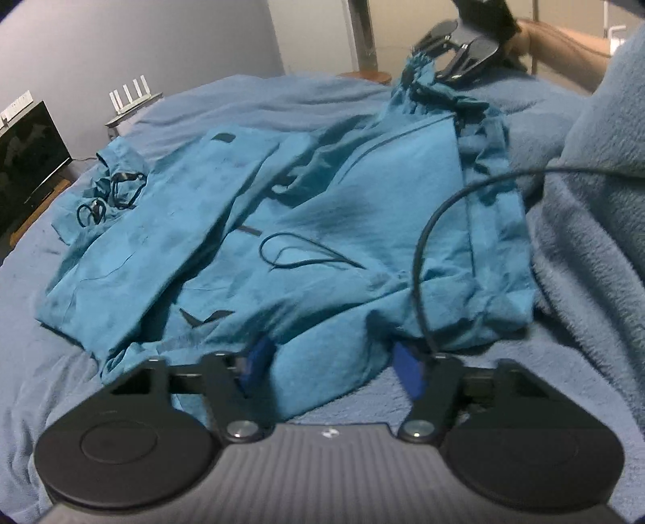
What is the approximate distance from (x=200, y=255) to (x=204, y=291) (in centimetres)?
7.1

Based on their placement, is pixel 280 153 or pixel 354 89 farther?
pixel 354 89

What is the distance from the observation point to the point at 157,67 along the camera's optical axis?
160.7cm

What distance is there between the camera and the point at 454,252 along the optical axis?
0.633ft

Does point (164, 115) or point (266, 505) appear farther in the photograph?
point (164, 115)

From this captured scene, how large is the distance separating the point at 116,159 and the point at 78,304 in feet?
1.345

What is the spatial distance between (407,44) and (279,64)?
6.088ft

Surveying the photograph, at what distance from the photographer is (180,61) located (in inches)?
68.32

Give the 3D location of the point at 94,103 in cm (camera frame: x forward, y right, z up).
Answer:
(134.2, -158.7, 112.6)

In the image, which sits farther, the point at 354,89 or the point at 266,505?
the point at 354,89

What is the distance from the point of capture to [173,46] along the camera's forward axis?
162.4cm

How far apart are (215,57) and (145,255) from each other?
248.4cm

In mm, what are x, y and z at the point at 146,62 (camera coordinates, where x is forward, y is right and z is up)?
(1515, -1338, 1525)

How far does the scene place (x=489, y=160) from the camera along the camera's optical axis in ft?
0.668

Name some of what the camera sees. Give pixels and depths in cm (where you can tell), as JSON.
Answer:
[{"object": "black cable", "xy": [427, 226]}, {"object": "thick blue blanket", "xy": [596, 226]}, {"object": "blue bedcover", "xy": [250, 97], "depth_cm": 76.0}, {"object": "large teal jacket", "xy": [258, 226]}, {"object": "white router", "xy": [132, 102], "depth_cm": 153.4}]

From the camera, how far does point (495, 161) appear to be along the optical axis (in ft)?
0.663

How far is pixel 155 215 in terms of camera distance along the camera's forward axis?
0.454 metres

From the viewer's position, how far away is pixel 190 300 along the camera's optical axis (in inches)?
11.73
